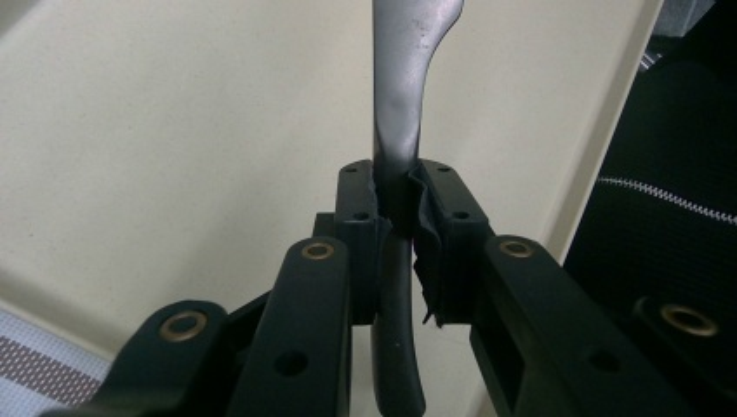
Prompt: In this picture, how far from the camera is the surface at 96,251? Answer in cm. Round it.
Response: 15cm

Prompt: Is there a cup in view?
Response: No, there's no cup.

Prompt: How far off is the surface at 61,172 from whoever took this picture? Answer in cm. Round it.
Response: 15cm

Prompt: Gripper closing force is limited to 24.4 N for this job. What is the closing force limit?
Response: 24.4 N

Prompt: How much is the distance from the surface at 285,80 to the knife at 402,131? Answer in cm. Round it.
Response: 10cm

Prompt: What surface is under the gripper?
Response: A plain cream-coloured tray with a raised edge is under the gripper.

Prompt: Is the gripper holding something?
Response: Yes, it is.

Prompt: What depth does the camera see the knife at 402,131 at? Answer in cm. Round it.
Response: 10cm

